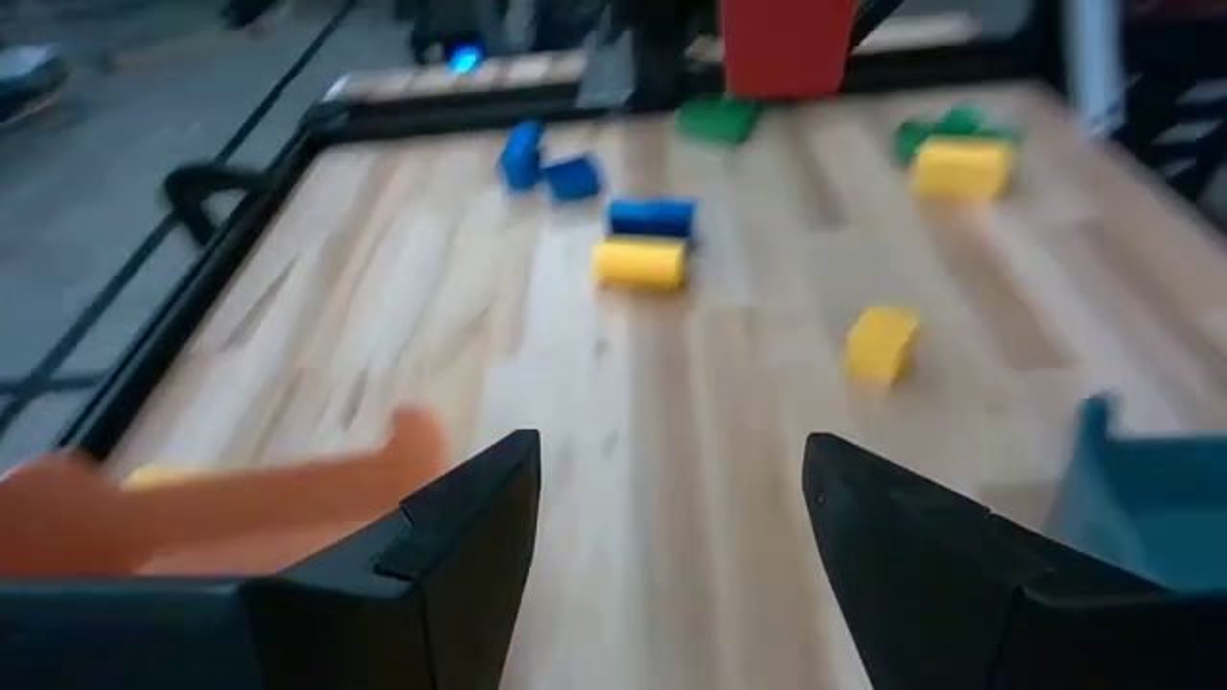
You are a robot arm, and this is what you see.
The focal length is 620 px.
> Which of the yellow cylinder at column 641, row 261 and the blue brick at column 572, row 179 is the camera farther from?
I think the blue brick.
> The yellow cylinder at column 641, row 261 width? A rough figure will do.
Close to 0.03 m.
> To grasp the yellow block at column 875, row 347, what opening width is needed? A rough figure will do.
Somewhere near 0.03 m.
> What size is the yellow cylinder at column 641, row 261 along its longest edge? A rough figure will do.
0.06 m end to end.
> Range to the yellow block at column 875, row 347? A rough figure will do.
Approximately 0.35 m.
